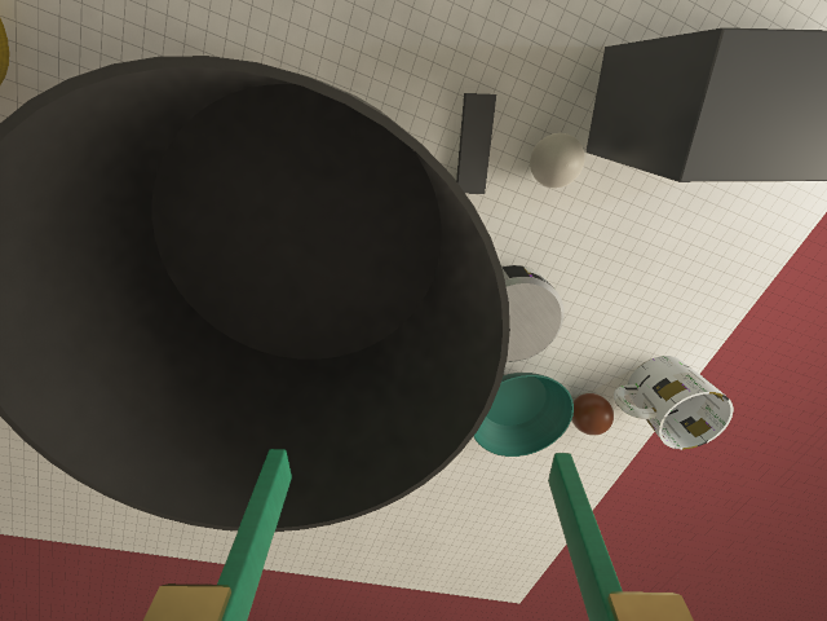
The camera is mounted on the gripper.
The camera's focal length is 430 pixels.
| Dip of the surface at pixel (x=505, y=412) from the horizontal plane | 0° |
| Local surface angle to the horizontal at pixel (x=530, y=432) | 56° |
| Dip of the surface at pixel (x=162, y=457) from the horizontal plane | 89° |
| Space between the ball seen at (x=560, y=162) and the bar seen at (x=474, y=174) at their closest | 3 cm |
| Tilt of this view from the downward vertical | 28° |
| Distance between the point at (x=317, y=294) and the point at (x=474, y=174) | 17 cm |
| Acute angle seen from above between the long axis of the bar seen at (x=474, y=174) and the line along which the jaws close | 87° |
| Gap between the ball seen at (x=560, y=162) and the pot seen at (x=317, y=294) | 7 cm |
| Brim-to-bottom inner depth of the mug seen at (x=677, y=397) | 6 cm |
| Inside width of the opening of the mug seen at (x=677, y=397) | 7 cm |
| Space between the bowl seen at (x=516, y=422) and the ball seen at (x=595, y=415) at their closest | 1 cm |
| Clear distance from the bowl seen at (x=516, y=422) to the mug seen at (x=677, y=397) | 4 cm |
